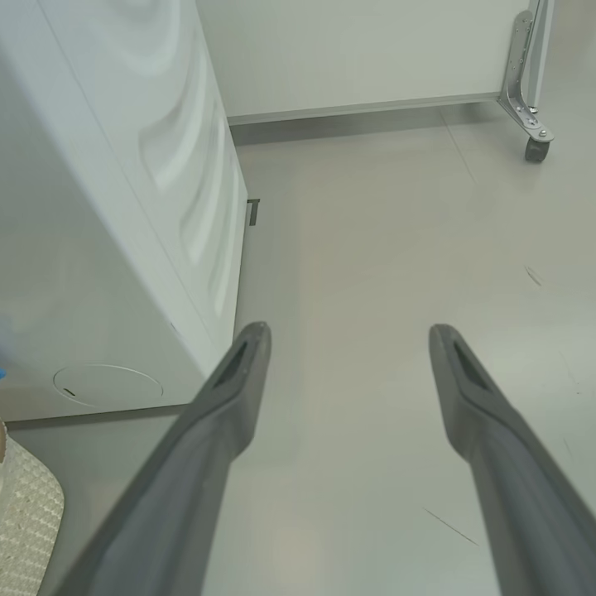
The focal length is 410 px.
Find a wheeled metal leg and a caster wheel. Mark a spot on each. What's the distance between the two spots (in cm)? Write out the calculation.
Wheeled metal leg: at (511, 98), depth ≈ 86.6 cm
Caster wheel: at (537, 147), depth ≈ 78.7 cm
Offset across the image ≈ 13.7 cm
Depth offset = 86.6 − 78.7 = 7.9 cm
Straight-line distance = √(offset across the image² + depth offset²) = √(13.7² + 7.9²) = 15.8 cm
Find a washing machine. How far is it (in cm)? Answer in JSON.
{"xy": [26, 187], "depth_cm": 24.4}
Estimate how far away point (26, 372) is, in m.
0.39
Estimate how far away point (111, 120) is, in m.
0.28
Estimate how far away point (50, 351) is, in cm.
37.0
